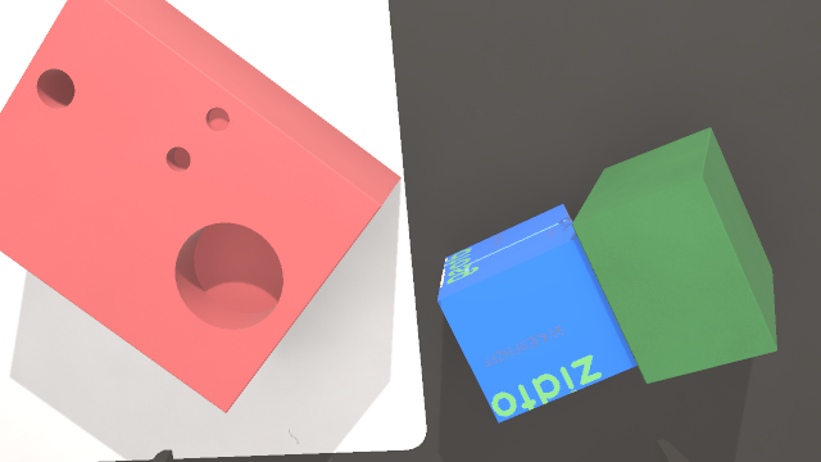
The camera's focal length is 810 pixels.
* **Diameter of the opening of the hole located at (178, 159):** 1 centimeter
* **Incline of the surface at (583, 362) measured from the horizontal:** 0 deg
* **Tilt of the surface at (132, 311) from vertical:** 90 deg
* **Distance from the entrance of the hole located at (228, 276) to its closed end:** 2 centimeters
